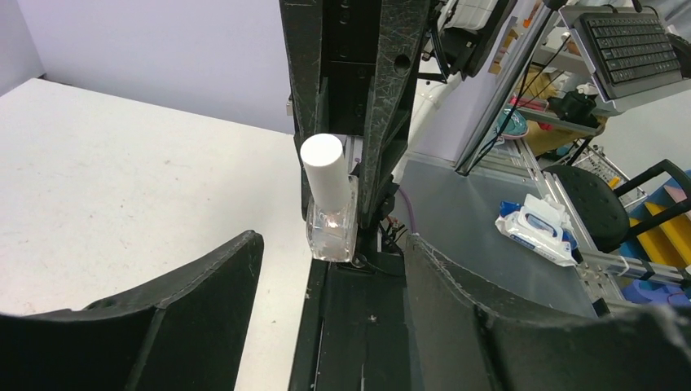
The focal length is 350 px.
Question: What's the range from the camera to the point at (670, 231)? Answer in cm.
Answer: Somewhere near 184.2 cm.

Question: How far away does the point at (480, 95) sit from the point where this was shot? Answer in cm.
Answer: About 77.4 cm from the camera.

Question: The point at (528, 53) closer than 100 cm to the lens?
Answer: Yes.

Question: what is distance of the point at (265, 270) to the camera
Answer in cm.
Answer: Roughly 57.4 cm.

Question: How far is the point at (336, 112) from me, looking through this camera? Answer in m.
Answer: Close to 0.217 m.

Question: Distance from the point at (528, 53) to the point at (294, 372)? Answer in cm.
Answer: Close to 69.9 cm.

